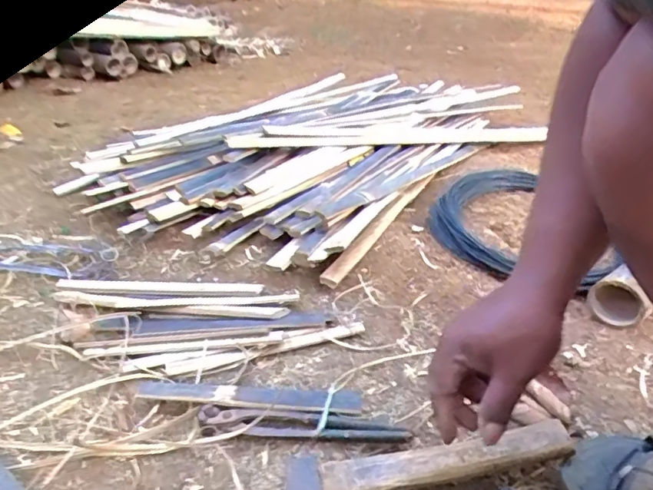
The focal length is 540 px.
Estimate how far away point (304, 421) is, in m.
0.554
